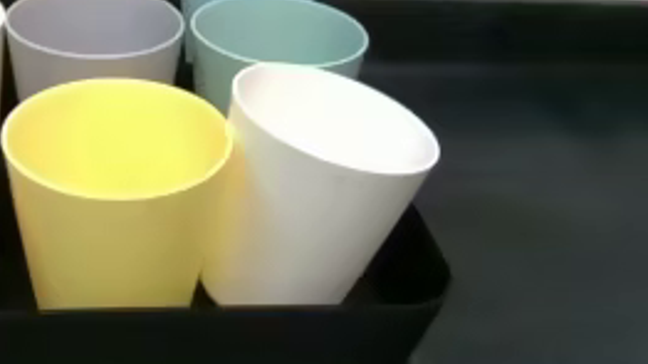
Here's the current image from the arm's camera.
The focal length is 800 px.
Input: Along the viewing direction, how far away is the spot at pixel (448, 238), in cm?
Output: 38.3 cm.
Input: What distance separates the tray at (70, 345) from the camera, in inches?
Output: The camera is 10.1 in from the tray at (70, 345).
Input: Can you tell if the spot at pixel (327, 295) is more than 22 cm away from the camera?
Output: Yes
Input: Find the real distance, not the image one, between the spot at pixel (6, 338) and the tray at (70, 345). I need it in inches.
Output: Around 0.8 in.
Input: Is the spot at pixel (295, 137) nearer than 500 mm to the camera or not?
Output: Yes
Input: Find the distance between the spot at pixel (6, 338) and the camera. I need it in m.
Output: Close to 0.246 m.
